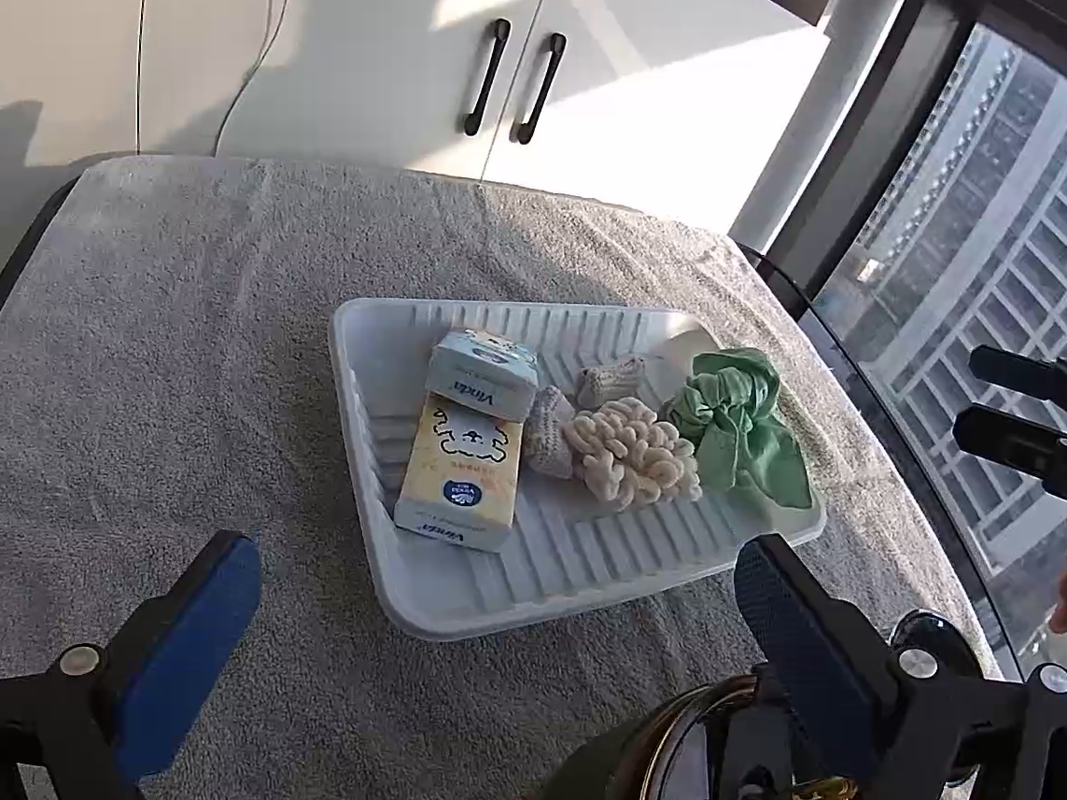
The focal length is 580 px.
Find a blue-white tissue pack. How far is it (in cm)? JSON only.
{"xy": [482, 376], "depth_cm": 27.5}
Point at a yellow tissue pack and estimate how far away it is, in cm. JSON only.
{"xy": [460, 474], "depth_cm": 26.0}
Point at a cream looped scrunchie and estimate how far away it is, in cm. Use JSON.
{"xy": [631, 456], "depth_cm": 29.5}
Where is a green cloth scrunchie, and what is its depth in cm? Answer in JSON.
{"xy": [738, 423], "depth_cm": 33.0}
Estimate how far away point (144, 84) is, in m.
0.432
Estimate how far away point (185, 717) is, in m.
0.069
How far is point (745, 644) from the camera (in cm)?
26.5
